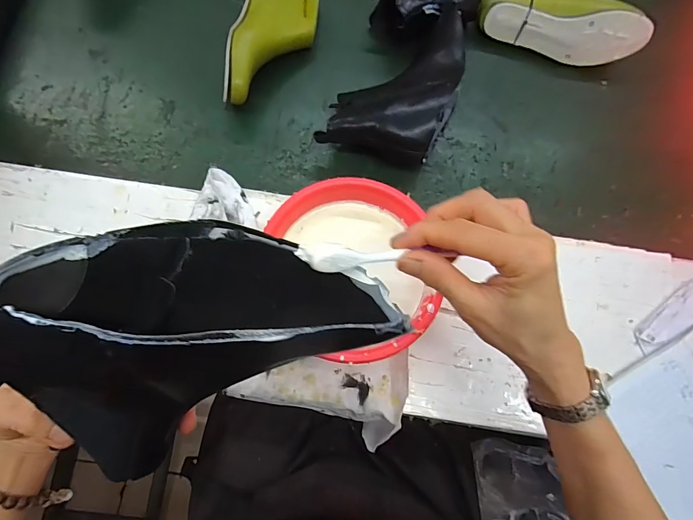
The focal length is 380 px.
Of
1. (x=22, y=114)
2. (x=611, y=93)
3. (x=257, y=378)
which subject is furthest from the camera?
(x=611, y=93)

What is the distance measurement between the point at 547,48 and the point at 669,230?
319 mm

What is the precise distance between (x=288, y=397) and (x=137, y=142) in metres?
0.413

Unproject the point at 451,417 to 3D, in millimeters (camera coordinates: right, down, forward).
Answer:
(119, 183, 442)

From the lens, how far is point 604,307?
0.489m

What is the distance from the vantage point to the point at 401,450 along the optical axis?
0.472 metres

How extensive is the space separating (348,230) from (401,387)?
0.608 feet

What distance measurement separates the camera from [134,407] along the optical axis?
21.2 centimetres

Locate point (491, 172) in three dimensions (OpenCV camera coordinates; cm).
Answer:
(20.2, -12.2, 56.3)

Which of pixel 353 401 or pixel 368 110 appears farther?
pixel 368 110

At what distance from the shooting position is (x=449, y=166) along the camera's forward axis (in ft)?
1.854

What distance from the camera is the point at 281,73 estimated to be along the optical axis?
59.0 centimetres

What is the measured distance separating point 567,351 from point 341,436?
1.032ft

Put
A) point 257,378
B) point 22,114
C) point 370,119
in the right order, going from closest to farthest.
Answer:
point 257,378
point 370,119
point 22,114

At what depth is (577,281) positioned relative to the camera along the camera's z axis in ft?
1.623

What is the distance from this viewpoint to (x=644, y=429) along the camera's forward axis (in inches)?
17.74

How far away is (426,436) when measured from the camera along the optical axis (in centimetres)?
49.2

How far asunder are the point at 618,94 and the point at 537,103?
16.5 cm

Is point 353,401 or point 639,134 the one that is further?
point 639,134

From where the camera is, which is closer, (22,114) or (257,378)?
(257,378)

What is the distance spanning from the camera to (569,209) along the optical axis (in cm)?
55.8

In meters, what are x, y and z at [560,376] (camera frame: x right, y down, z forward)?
(0.142, 0.078, 0.262)
